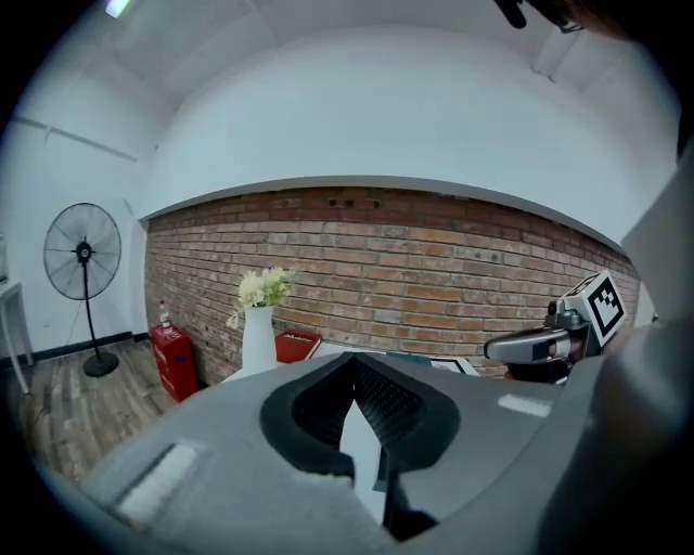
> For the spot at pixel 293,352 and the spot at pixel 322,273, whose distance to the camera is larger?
the spot at pixel 322,273
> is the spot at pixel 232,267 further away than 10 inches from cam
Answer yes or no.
yes
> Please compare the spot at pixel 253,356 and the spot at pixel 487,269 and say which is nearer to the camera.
the spot at pixel 253,356
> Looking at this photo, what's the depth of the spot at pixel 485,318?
about 22.7 inches
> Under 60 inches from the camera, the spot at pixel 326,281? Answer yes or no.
yes
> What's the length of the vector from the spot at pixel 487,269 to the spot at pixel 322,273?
about 28.1 inches
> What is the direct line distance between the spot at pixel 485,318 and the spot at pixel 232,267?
about 50.7 inches
